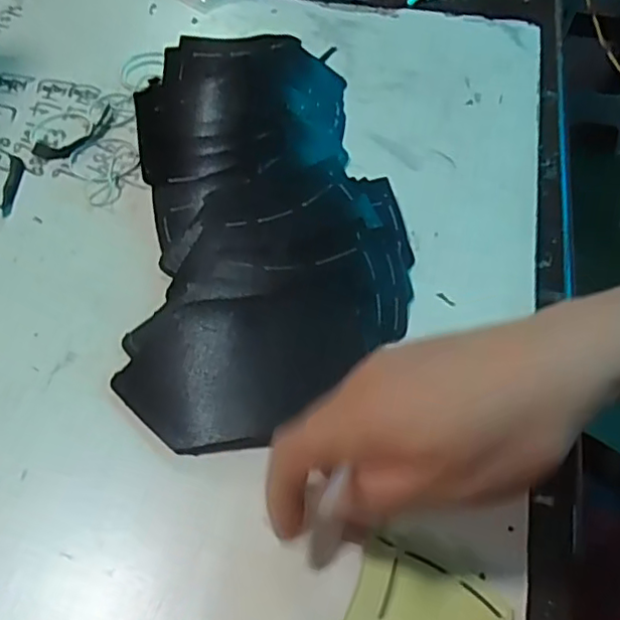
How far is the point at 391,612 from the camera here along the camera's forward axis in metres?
0.270

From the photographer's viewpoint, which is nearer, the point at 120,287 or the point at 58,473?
the point at 58,473

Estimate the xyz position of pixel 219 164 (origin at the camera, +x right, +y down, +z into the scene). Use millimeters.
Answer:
(-58, -93, 397)

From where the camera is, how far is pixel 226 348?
32.8 centimetres

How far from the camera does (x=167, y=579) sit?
0.928 ft

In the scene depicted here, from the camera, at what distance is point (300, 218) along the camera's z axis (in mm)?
375

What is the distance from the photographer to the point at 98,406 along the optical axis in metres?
0.329

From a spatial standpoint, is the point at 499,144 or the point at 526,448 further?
the point at 499,144

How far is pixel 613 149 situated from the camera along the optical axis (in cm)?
150.0

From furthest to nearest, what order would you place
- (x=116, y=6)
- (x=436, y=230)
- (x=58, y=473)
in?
1. (x=116, y=6)
2. (x=436, y=230)
3. (x=58, y=473)

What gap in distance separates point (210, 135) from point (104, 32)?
8.95 inches

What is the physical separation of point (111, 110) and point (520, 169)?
31.0 cm

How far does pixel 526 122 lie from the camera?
1.522ft

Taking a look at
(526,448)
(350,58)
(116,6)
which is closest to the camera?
(526,448)

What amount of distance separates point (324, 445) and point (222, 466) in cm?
9.2

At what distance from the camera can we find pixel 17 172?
0.442 metres

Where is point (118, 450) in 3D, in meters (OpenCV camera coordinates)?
(-0.098, 0.071, 0.315)

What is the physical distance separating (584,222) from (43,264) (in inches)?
50.35

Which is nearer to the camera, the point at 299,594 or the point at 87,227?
the point at 299,594

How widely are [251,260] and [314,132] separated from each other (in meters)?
0.119

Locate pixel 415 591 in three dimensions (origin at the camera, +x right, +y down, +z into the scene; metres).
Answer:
(0.047, 0.125, 0.275)

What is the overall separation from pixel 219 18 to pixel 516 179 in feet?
1.006

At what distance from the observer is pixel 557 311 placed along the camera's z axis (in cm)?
25.9
